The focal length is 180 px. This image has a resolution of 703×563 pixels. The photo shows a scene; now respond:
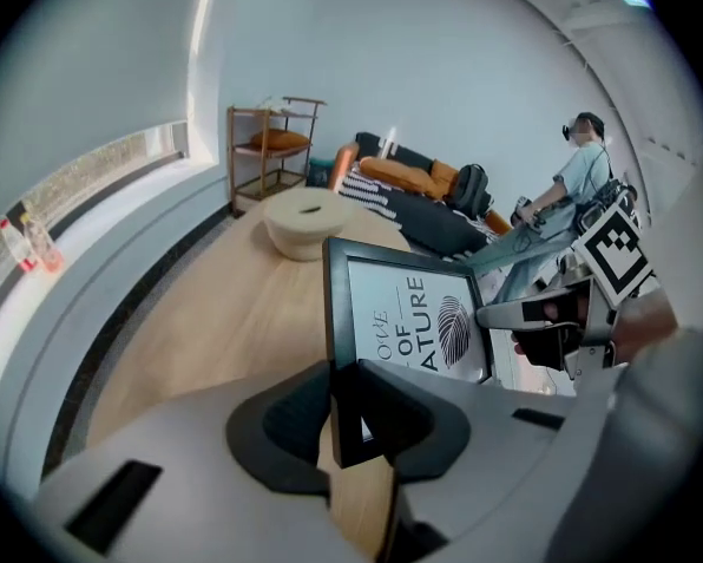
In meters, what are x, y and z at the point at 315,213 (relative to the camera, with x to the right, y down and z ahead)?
(-0.079, -0.152, 0.377)

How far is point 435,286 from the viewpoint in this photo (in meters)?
0.15

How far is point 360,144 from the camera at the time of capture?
1.53m

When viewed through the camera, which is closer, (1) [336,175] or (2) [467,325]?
(2) [467,325]

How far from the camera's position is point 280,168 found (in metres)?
1.50

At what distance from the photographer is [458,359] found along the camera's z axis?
5.49 inches

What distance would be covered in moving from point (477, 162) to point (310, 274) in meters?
2.27

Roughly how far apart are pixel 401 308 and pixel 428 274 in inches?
1.76

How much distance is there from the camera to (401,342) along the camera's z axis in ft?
0.42

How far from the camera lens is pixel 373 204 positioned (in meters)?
1.30

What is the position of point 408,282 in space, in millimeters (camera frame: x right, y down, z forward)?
(47, 1, 145)

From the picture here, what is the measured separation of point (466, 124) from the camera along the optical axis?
127.7 cm

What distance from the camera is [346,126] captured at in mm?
1465

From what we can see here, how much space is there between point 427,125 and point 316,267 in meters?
1.99

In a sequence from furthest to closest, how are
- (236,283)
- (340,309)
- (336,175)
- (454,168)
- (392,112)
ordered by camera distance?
(454,168), (392,112), (336,175), (236,283), (340,309)

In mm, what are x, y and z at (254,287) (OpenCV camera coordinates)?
(-186, 12, 317)

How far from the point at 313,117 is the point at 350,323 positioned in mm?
1662

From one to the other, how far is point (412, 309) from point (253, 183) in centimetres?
158.8

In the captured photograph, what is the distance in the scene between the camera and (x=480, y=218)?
1773 mm

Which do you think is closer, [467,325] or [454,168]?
[467,325]

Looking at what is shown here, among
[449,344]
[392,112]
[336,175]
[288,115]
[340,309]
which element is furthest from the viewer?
[392,112]

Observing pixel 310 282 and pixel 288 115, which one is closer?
pixel 310 282

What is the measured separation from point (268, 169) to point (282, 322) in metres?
1.66
